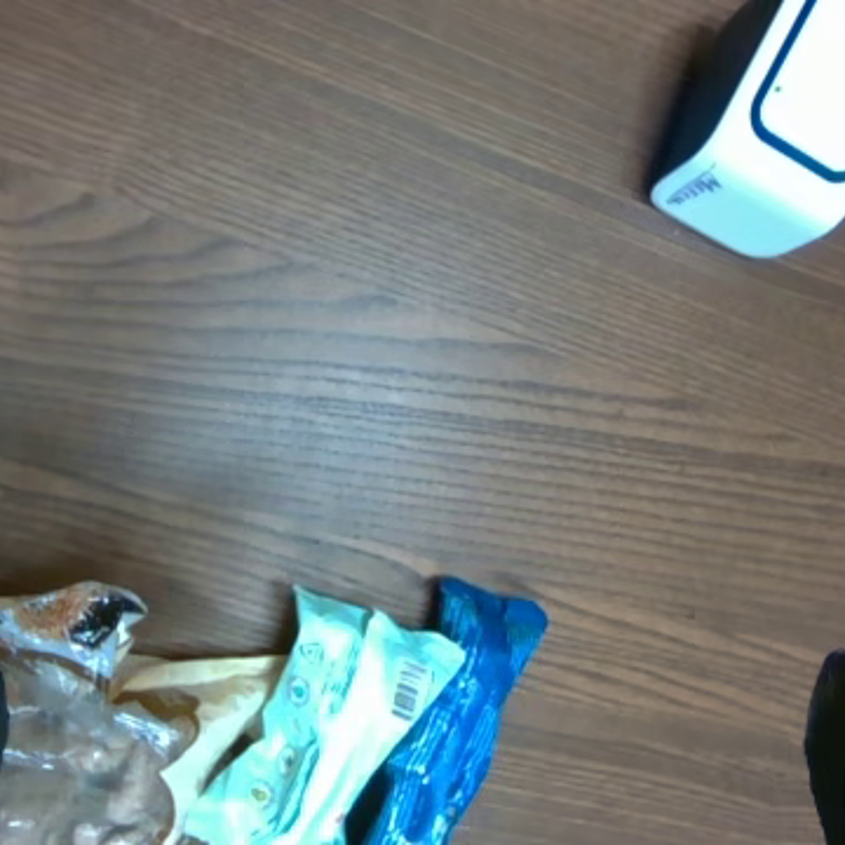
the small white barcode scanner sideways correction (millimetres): 193 right
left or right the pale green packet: left
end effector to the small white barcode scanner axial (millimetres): 329
